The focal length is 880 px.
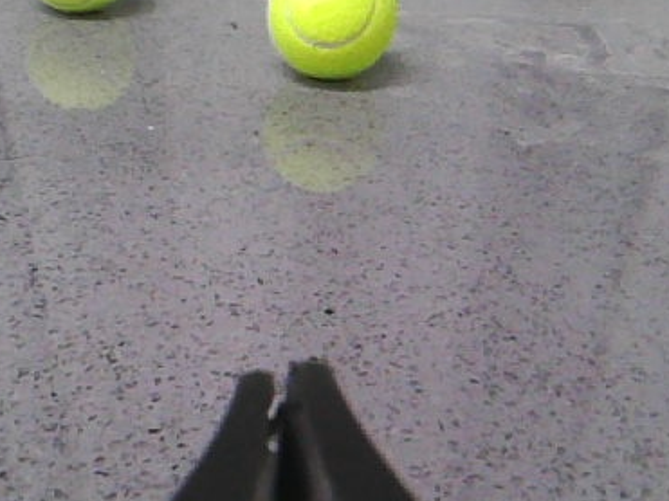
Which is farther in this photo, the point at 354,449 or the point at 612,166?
the point at 612,166

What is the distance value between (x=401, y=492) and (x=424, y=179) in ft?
0.847

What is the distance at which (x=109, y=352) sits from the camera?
0.765 ft

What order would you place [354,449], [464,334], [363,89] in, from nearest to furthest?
[354,449] → [464,334] → [363,89]

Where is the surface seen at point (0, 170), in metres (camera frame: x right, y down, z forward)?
(-0.125, -0.030, 0.326)

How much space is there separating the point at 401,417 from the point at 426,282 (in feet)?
0.204

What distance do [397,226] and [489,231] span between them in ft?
0.101

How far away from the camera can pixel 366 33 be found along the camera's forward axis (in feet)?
1.337

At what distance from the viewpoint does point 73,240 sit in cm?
28.5

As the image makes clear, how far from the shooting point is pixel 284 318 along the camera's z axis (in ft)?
0.822

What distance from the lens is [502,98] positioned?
417 mm

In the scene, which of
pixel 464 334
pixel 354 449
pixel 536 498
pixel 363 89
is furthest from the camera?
pixel 363 89

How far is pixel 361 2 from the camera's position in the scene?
40.1 cm

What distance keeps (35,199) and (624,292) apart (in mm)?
199

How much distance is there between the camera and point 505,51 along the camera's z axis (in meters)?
0.478

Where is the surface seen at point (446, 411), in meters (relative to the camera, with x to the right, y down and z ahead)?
(0.027, 0.039, 0.221)

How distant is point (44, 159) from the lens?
1.102 feet

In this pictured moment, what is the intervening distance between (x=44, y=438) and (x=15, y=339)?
43mm

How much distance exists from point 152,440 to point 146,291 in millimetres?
65

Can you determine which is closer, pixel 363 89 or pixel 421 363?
pixel 421 363

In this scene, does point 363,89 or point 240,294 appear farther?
point 363,89

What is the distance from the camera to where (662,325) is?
25.7 cm

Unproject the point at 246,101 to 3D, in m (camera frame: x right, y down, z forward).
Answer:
(-0.041, -0.069, 0.403)
